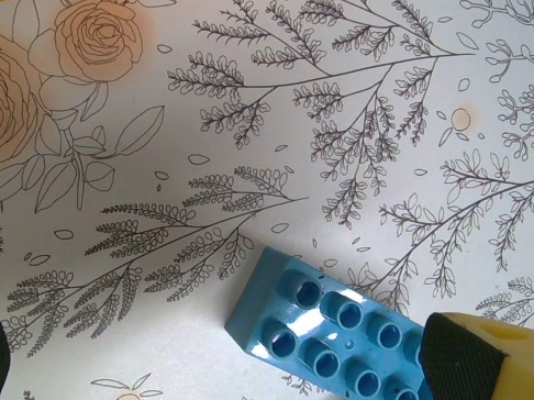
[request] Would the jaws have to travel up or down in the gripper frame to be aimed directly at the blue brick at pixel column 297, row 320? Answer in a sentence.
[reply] You'd move down.
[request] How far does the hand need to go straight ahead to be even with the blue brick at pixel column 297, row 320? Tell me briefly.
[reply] 28 mm along the approach axis.
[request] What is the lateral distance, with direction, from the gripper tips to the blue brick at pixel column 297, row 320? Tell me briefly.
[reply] Roughly 26 mm right.
